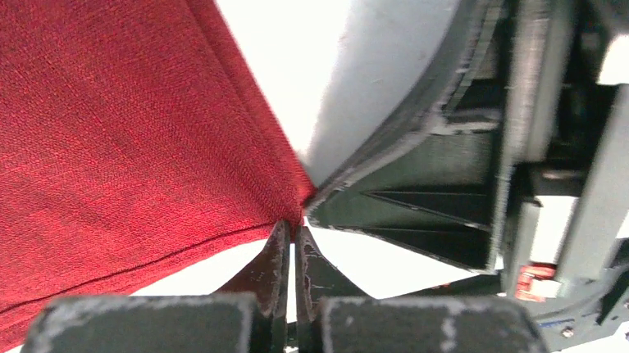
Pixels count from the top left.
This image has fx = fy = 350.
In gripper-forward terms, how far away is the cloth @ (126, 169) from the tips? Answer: 1.7 cm.
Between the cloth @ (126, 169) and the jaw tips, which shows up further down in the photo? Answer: The jaw tips.
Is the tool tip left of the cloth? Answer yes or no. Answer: No.
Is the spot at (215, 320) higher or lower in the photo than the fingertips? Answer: Lower.
